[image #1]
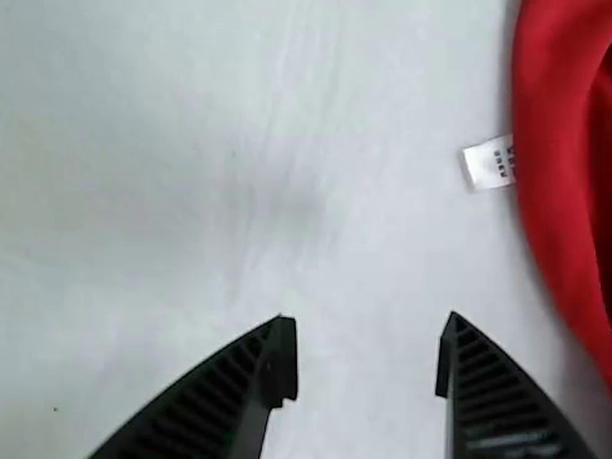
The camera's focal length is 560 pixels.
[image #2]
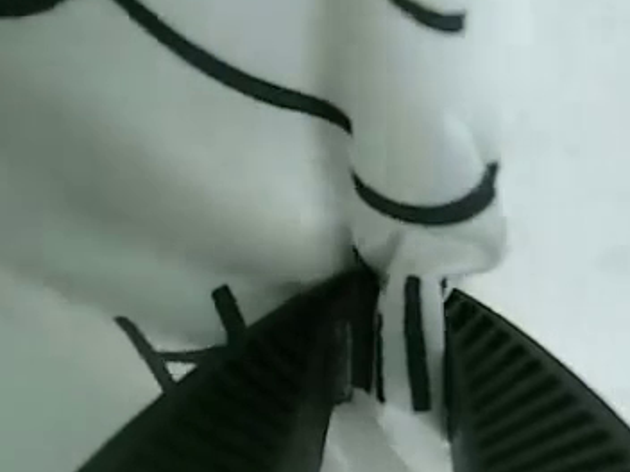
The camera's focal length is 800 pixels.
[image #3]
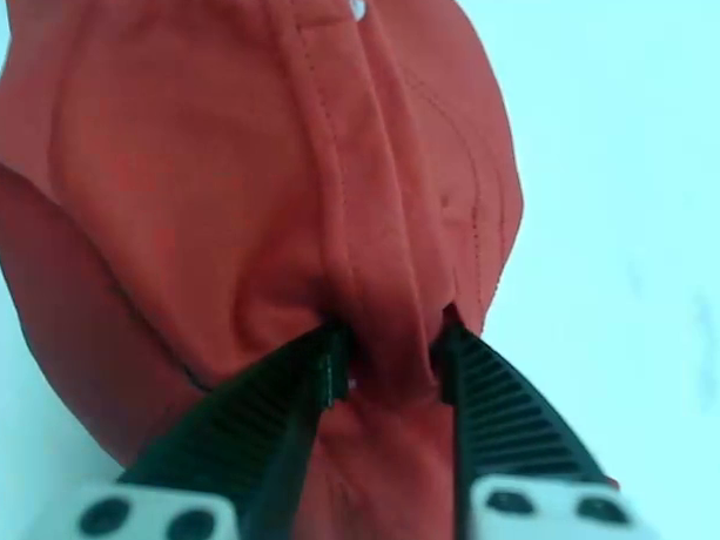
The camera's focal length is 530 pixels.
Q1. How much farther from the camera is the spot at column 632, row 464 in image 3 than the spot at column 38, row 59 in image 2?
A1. 0.032 meters

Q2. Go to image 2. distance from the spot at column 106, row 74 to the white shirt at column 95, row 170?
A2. 0.015 meters

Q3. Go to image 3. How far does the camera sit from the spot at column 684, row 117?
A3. 0.129 meters

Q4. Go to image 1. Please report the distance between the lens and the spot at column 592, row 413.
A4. 0.179 meters

